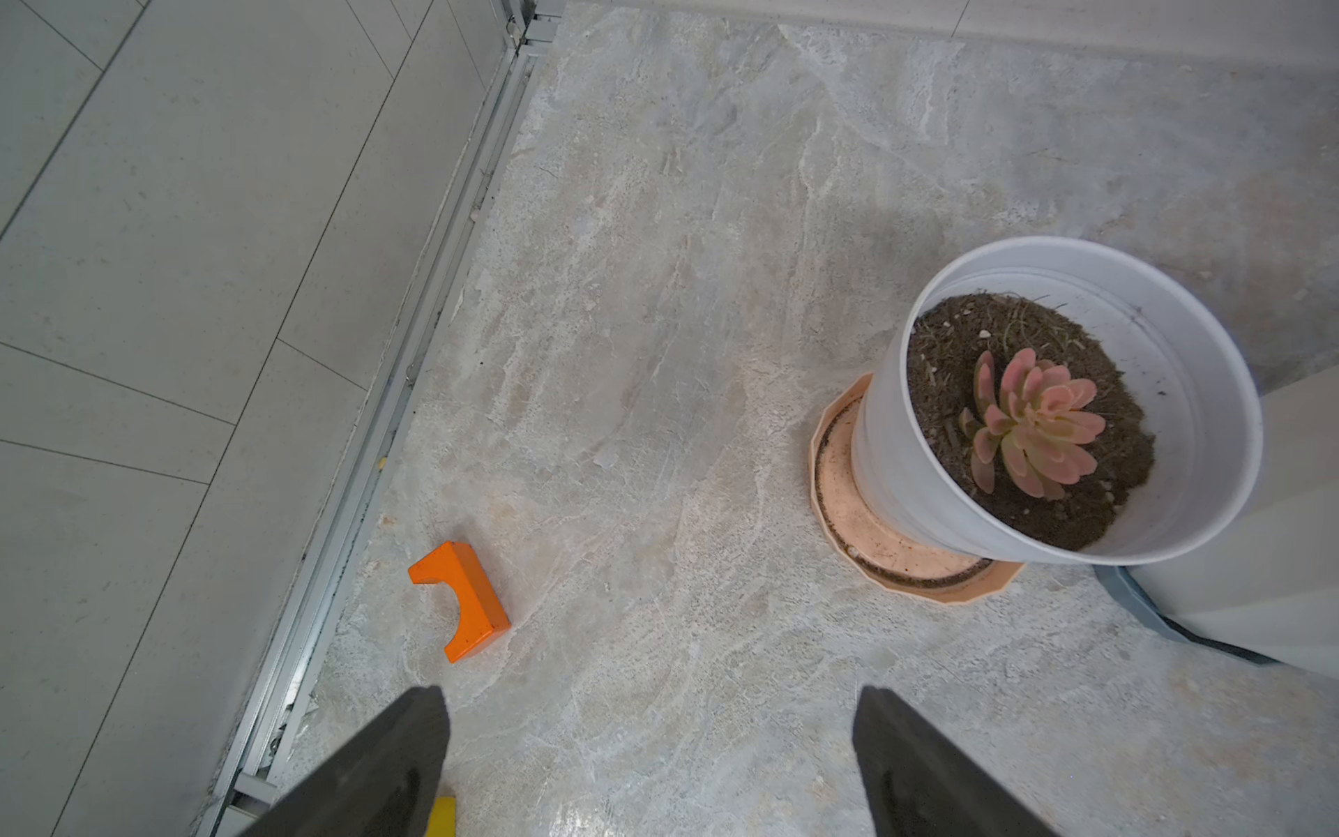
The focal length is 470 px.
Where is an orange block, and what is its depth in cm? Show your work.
Pixel: (453, 568)
Edges: (434, 550), (482, 647)
Size in the image = sqrt((482 - 434)^2 + (647 - 550)^2) = 108 px
Real size ≈ 6.0 cm
Distance from the camera = focal length * real size / size in the image = 470 * 6.0 / 108 = 26.1 cm
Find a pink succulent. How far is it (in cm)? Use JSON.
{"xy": [1039, 431], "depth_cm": 20.1}
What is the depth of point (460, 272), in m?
0.372
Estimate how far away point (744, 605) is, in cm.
28.7
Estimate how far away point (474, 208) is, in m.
0.400
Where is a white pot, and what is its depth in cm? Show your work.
Pixel: (1174, 353)
Edges: (1036, 561), (1094, 243)
Size in the image = sqrt((1094 - 1036)^2 + (561 - 243)^2) = 323 px
Real size ≈ 13.5 cm
Distance from the camera = focal length * real size / size in the image = 470 * 13.5 / 323 = 19.6 cm
